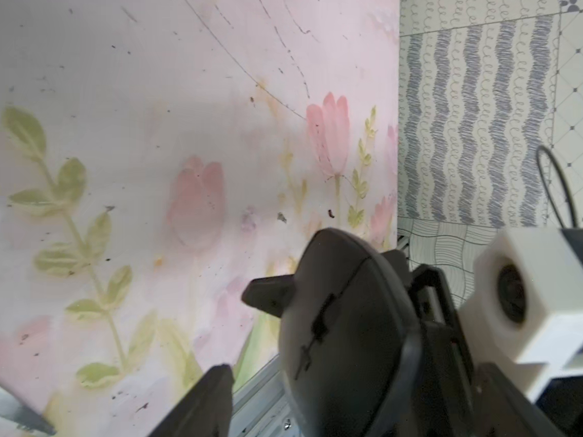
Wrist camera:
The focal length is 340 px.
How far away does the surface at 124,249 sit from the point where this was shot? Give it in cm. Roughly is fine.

I'd say 24cm.

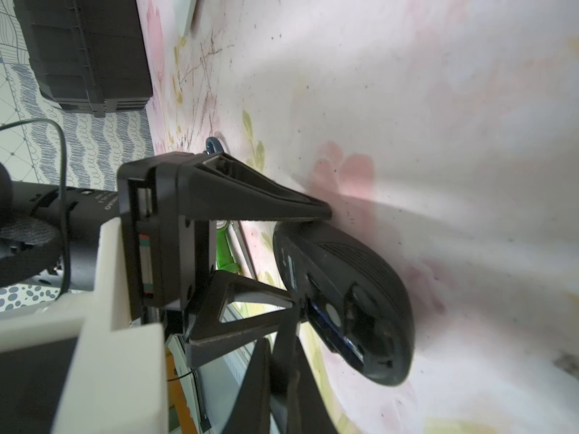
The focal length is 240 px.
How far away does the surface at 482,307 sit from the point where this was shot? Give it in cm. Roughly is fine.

I'd say 10cm.

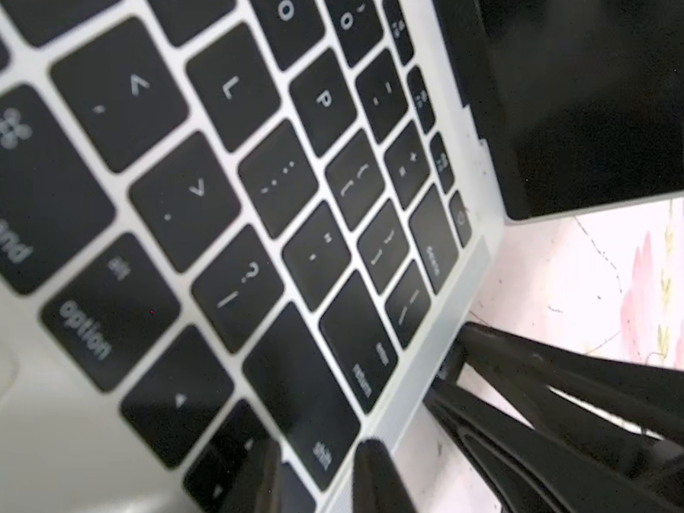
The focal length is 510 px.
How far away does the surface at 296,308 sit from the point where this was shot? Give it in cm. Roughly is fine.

I'd say 10cm.

